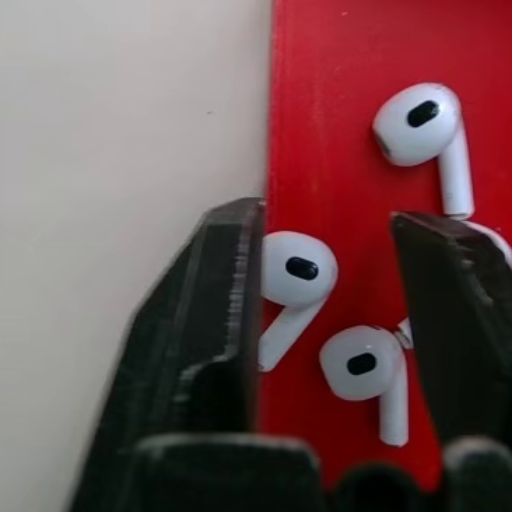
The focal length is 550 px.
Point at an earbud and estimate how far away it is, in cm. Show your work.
Location: (363, 363)
Edges: (351, 328), (390, 443)
Size in pixels = √((390 − 351)² + (443 − 328)²) = 121 px
True size ≈ 2.8 cm
Depth = focal length × true size ÷ size in pixels = 550 × 2.8 ÷ 121 = 12.7 cm
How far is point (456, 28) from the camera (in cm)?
11.8
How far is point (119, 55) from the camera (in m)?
0.121
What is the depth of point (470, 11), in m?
0.118
